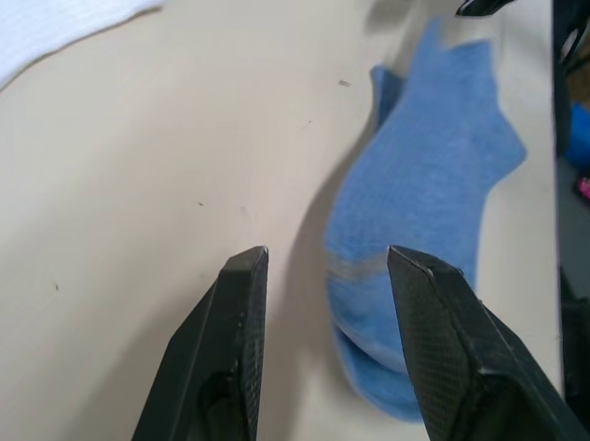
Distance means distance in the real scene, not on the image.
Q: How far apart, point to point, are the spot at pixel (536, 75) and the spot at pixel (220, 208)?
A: Around 0.337 meters.
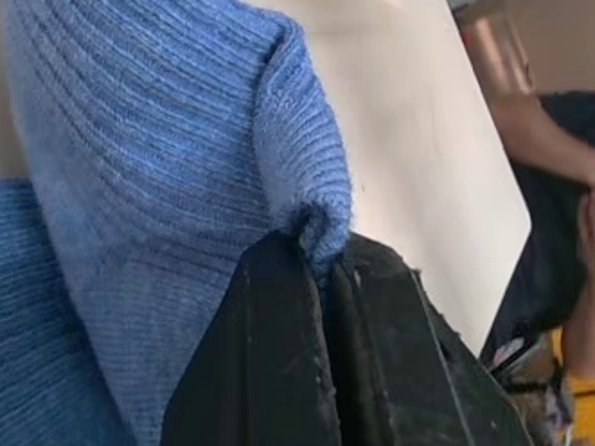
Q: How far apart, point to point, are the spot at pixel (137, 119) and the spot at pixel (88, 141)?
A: Around 0.009 meters.
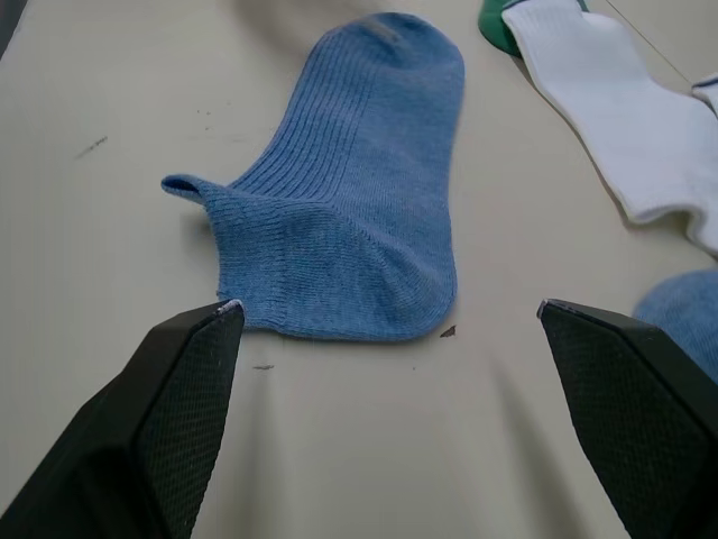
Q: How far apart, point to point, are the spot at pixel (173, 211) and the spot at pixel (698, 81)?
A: Around 0.319 meters.
